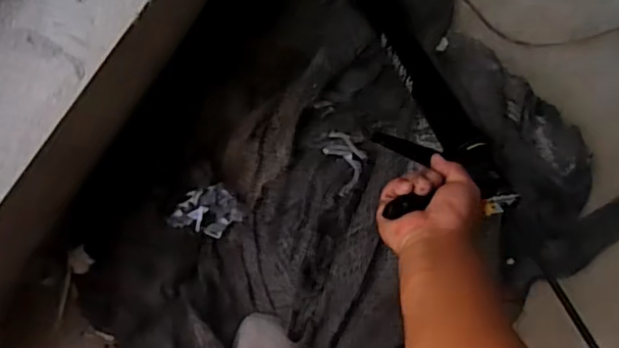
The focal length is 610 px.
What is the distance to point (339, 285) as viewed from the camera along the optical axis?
0.999m

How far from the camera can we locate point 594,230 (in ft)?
3.726

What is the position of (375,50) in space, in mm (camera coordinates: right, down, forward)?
(105, -195, 954)

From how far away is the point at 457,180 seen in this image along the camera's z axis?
607 millimetres

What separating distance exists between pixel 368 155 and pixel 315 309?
26.8 centimetres

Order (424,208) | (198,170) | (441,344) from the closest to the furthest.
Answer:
(441,344) → (424,208) → (198,170)

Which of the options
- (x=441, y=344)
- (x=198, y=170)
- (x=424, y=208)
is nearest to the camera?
(x=441, y=344)

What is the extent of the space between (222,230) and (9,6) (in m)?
0.478

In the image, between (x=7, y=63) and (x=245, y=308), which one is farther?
(x=245, y=308)

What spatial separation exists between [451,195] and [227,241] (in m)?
0.497

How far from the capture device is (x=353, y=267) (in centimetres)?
99.0

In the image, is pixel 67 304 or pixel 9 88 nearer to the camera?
pixel 9 88

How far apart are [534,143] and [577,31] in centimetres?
21.3

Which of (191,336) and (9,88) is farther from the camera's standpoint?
(191,336)

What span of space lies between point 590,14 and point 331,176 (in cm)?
54.8

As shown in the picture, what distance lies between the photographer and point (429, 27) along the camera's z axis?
1.013 m

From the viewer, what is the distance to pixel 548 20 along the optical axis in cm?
105.0

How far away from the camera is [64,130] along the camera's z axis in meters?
0.639

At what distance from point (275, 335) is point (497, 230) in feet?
1.383

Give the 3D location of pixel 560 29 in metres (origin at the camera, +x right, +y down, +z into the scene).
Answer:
(0.444, -0.256, 1.051)

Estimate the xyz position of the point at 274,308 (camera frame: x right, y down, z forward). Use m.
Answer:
(-0.056, 0.222, 1.018)

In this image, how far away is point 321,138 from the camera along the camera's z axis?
99.1 centimetres

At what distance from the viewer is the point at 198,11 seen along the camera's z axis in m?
0.934
